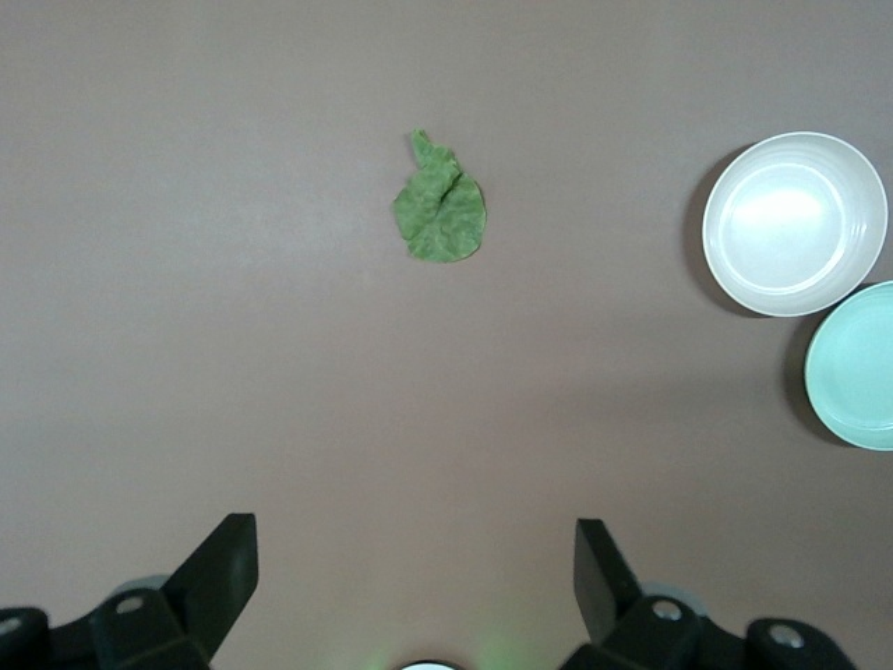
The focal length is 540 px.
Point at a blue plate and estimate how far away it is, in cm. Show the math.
Pixel: (851, 349)
Endpoints: (849, 299), (849, 441)
Apparent span = 441 - 299 = 142 px
Actual span ≈ 16.6 cm
Depth = focal length · actual span / apparent span = 540 · 16.6 / 142 = 63.1 cm
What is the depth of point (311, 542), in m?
0.696
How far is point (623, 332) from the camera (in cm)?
63.7
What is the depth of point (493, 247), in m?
0.627
